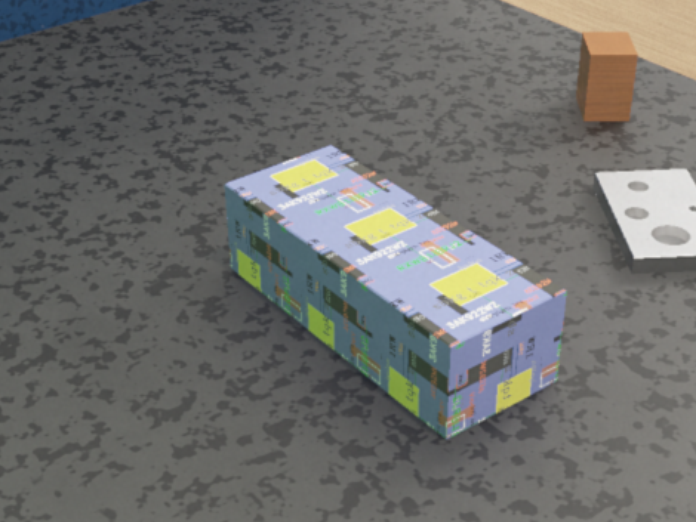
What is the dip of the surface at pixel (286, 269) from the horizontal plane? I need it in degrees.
90 degrees.
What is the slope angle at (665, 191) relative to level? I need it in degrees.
0 degrees.
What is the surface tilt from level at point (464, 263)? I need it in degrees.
0 degrees.
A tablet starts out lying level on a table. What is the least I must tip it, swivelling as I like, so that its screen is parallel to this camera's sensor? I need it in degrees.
57 degrees.
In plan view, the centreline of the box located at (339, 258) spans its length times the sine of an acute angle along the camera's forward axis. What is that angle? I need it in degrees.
53 degrees.
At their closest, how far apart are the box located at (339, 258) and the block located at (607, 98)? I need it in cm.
23 centimetres.
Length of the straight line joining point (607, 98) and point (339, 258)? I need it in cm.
33 centimetres.
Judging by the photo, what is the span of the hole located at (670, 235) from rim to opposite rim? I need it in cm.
2 centimetres.
